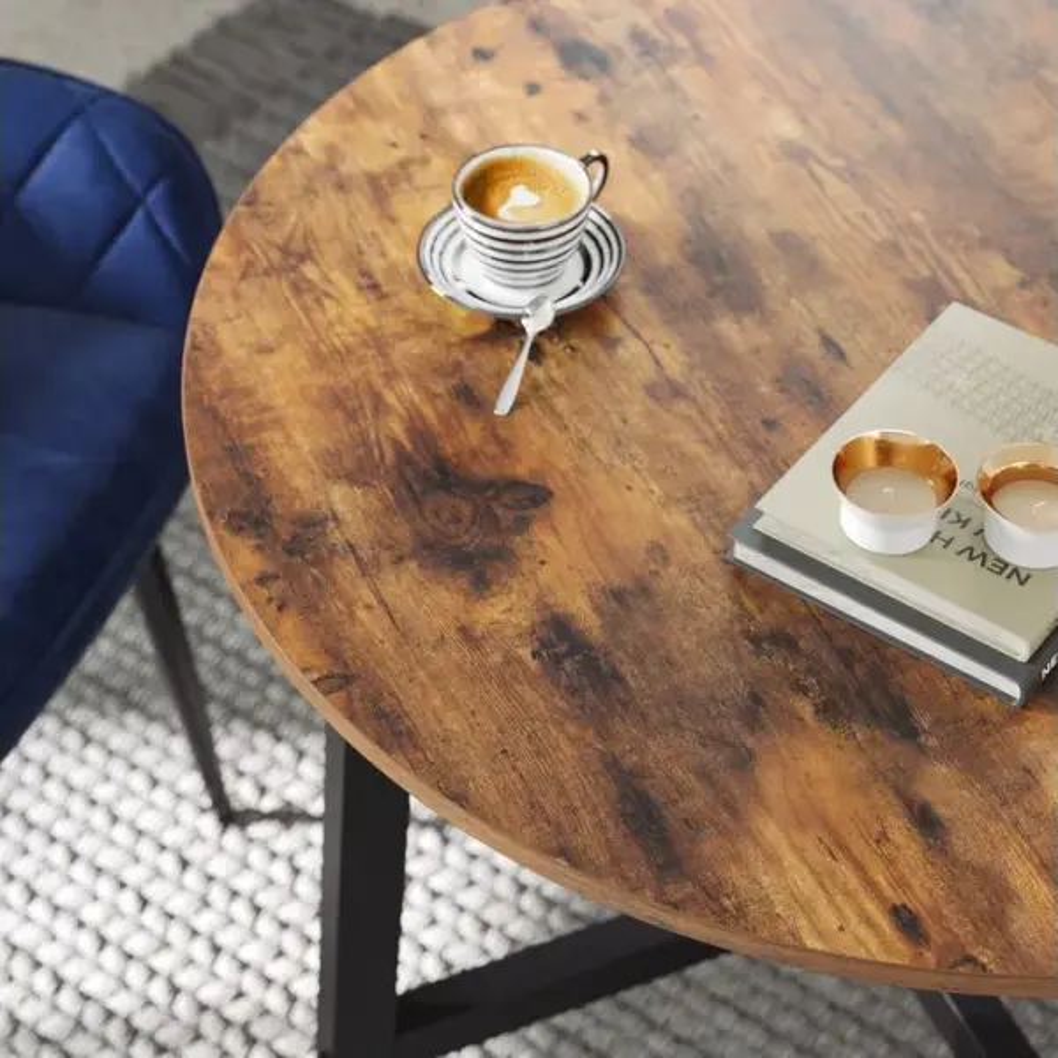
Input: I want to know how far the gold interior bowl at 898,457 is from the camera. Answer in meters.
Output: 1.41
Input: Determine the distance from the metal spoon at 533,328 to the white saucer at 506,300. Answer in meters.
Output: 0.03
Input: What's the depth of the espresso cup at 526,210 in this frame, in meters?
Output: 1.56
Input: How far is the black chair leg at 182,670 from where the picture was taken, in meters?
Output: 1.89
